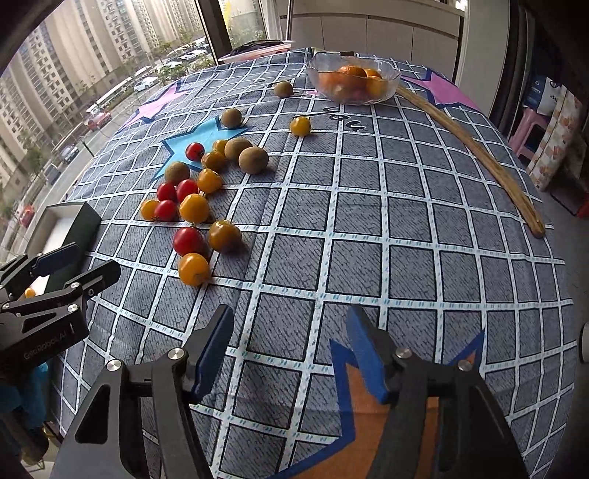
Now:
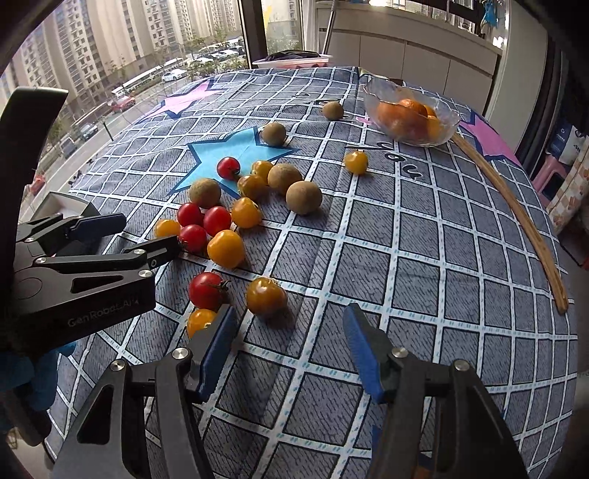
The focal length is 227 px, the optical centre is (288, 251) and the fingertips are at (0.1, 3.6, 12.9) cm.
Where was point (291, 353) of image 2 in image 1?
[248, 278]
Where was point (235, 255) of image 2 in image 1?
[202, 212]
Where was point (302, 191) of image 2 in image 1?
[250, 154]
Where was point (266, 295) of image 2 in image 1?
[223, 232]
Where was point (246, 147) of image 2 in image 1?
[210, 134]
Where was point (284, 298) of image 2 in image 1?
[239, 235]
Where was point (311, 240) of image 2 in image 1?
[261, 191]
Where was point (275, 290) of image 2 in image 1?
[229, 227]
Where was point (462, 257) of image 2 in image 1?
[406, 186]
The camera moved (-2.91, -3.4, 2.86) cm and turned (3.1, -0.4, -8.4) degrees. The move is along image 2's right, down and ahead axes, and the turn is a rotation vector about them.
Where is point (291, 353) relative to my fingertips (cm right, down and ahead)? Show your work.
Match in image 1: (248, 278)
Lens distortion: too large to triangulate
Depth by eye: about 11.4 cm
Right of the camera: about 0.1 cm
Down from the camera: about 5.5 cm
From the fingertips = (right, down, depth) - fingertips = (0.1, 5.5, 11.4) - (0.1, 3.6, 12.9) = (0.0, 1.9, -1.5) cm
Between the fingers? maybe
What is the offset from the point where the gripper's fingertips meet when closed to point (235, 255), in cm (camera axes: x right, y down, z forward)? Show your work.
Match in image 1: (202, 212)
Lens distortion: too large to triangulate
Depth by eye: about 13.6 cm
Right of the camera = (x - centre x) * depth / focal length = (235 - 288) * 13.6 / 227 = -3.2 cm
Down from the camera = (y - centre y) * depth / focal length = (255 - 251) * 13.6 / 227 = 0.2 cm
From the fingertips = (right, down, depth) - fingertips = (-3.2, 0.2, 13.6) - (0.1, 3.6, 12.9) = (-3.3, -3.4, 0.7) cm
Between the fingers? no
